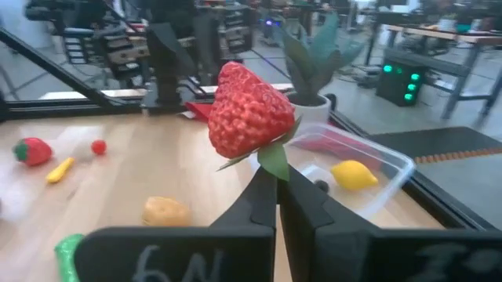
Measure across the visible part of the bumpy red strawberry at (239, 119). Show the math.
Actual span ≈ 3.1 cm
Edge pixels: (216, 152), (267, 83)
Span in pixels = √((267 - 216)² + (152 - 83)²) = 86 px
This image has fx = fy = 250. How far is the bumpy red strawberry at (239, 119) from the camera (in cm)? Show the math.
Depth = focal length × actual span / span in pixels = 250 × 3.1 / 86 = 9.0 cm
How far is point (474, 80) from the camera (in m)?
3.139
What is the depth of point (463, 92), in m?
2.935
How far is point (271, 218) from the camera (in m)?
0.064
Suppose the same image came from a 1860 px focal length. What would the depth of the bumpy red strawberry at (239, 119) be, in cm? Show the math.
Depth = focal length × actual span / span in pixels = 1860 × 3.1 / 86 = 67.0 cm
